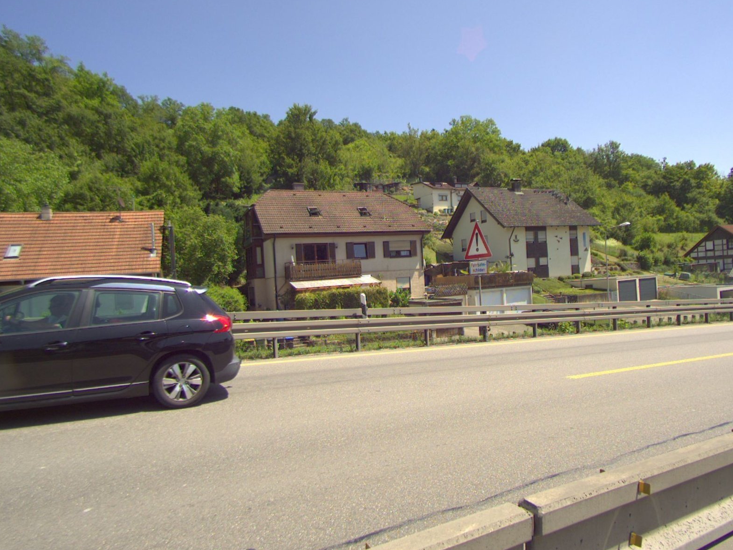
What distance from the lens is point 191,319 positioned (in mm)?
6337

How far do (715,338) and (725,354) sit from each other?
289cm

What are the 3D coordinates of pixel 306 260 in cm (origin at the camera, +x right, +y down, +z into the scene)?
(-402, -94, 3124)

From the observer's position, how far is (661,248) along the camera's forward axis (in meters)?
65.4

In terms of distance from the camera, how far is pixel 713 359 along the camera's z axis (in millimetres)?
8740

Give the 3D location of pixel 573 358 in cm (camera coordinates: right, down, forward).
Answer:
(402, 156, 879)

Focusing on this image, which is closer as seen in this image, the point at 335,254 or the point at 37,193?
the point at 335,254

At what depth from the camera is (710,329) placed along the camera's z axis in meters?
13.9

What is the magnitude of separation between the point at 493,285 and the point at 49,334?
1410 inches

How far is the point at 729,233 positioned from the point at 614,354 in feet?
241

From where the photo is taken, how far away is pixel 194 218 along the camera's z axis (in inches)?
1307

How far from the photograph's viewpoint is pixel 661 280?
5256cm

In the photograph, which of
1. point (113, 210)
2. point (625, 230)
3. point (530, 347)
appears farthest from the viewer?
point (625, 230)

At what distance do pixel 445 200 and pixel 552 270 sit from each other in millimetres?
31879

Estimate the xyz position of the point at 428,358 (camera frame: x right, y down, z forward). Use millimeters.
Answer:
(1185, 1529, 8693)

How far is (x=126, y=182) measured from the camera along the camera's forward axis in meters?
47.2

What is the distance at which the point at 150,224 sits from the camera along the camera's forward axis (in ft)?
101

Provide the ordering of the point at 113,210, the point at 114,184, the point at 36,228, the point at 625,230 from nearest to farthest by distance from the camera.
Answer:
the point at 36,228, the point at 113,210, the point at 114,184, the point at 625,230

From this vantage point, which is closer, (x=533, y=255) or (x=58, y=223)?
(x=58, y=223)

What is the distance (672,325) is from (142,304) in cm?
1606

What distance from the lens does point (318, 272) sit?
31.5 m

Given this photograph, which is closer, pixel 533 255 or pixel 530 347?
pixel 530 347

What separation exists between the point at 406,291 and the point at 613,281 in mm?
21039
